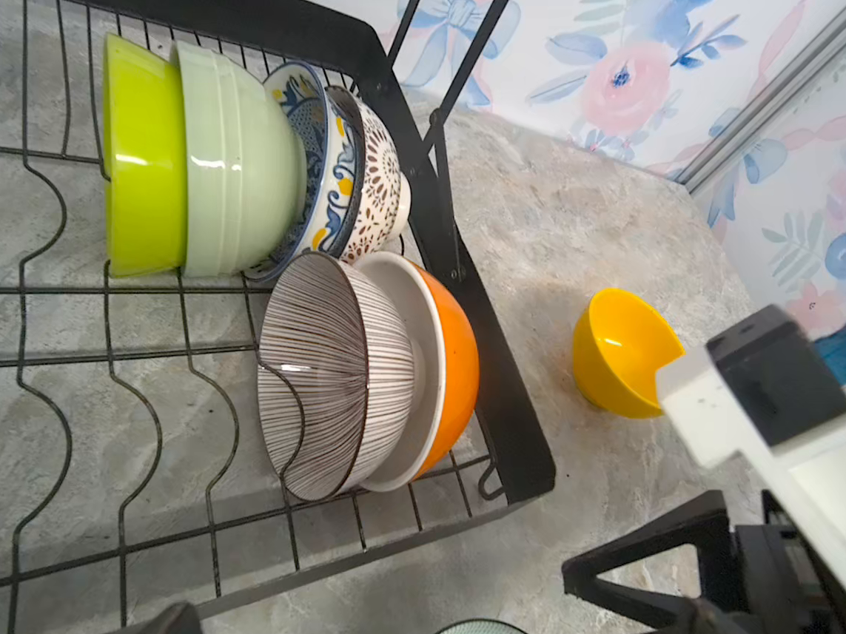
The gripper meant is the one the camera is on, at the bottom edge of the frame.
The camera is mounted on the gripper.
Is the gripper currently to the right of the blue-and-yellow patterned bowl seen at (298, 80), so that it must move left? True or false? true
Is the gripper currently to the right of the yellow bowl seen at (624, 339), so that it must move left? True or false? false
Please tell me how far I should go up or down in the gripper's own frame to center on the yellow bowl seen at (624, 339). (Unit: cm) The TCP, moving up or down in the end effector's frame to center on the yellow bowl seen at (624, 339), needs to go 11.2 centimeters down.
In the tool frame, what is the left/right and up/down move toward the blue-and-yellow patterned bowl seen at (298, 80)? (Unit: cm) It's 8.3 centimeters to the left and 8.3 centimeters up.
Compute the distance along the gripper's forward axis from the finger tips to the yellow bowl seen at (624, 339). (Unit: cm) About 33.3 centimeters, forward only.
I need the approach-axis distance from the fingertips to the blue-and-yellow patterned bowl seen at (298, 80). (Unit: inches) Still 10.1 inches.
